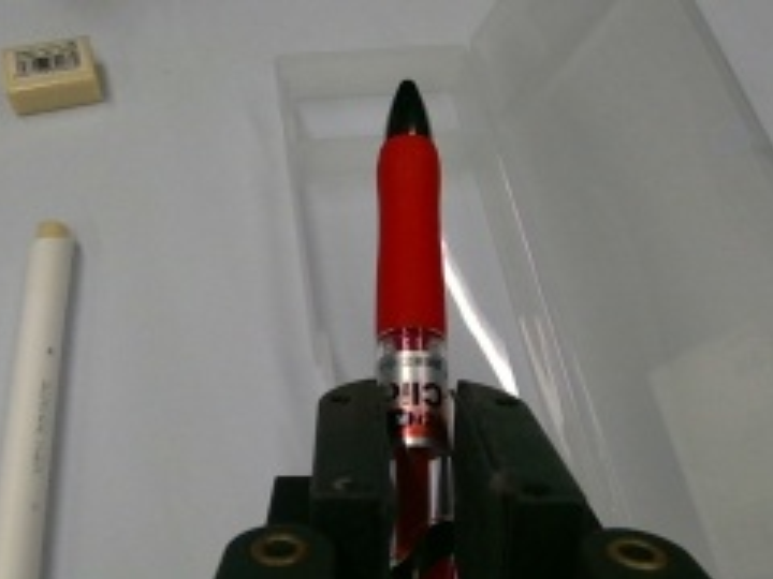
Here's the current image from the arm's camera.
- Which way should the small eraser near (49,78) slide to get closer to the centre of the photo, left or right?
A: right
B: left
- A: right
- Would rotating the camera to the left push the small eraser near (49,78) further from the centre of view?
A: yes
B: no
- B: no
